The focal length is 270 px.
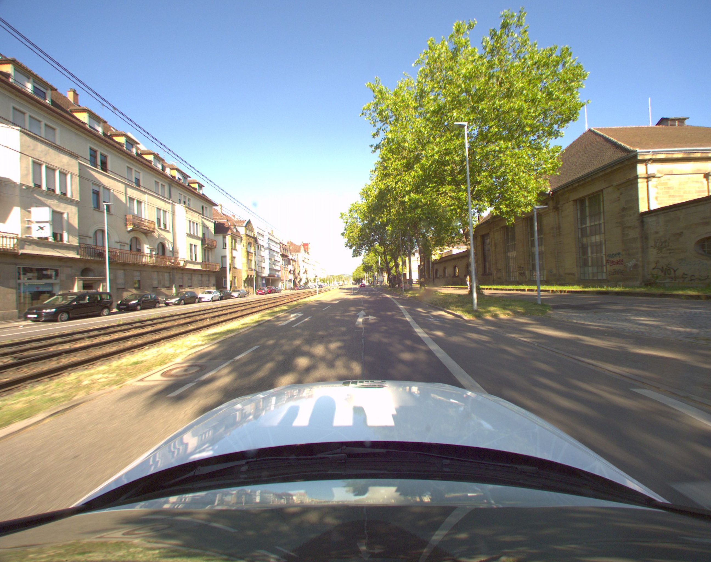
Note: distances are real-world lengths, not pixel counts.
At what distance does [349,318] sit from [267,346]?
231 inches

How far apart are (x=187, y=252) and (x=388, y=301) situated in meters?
29.5

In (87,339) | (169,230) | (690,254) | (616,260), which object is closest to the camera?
(87,339)

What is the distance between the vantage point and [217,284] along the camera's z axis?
165 ft

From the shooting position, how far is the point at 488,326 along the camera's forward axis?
31.2 ft

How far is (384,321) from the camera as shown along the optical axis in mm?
10993

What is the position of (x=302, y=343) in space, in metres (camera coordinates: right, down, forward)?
(-1.56, 1.68, 7.12)

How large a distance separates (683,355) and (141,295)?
3239 centimetres

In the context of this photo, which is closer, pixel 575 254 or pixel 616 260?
pixel 616 260

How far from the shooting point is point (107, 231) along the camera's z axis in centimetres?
2512

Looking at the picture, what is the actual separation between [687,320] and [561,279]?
1666cm

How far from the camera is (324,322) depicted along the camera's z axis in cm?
1094

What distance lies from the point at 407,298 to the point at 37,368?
23.3m

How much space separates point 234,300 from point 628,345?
42.1 meters

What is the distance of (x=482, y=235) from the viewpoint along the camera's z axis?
36.0m

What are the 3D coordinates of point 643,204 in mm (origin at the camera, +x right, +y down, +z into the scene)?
(17120, -4459, 16108)

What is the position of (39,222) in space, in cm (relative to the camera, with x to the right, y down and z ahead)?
(-2204, -385, 1829)

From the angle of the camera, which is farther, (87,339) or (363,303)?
(363,303)

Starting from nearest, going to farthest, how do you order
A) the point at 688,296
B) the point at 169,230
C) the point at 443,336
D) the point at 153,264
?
the point at 443,336 → the point at 688,296 → the point at 153,264 → the point at 169,230

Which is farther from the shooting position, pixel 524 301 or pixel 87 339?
pixel 524 301

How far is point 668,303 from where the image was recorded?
420 inches

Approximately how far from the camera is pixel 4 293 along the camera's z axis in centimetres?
1756

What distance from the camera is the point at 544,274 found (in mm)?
24542
